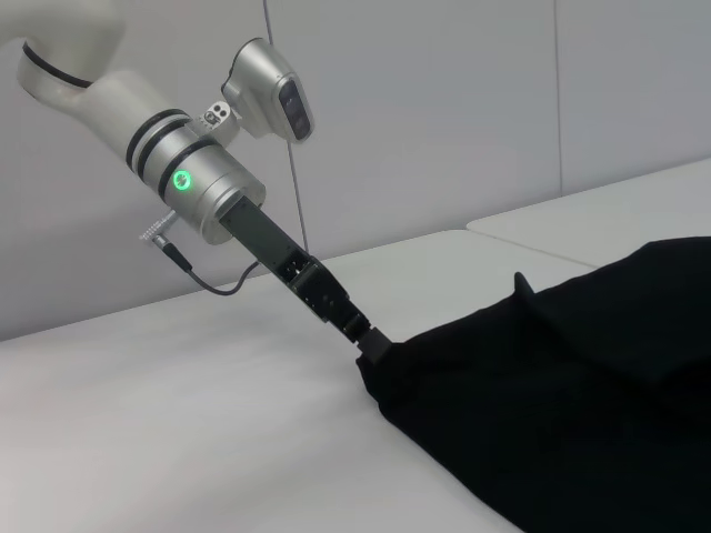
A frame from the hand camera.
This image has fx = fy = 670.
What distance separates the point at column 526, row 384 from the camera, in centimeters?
45.0 centimeters
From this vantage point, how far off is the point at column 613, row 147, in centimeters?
99.9 centimeters
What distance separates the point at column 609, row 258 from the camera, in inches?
27.1 inches
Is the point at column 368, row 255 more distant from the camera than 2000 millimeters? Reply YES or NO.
NO
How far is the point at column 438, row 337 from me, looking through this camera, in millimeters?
532 millimeters
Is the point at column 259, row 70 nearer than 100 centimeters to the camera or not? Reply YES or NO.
YES
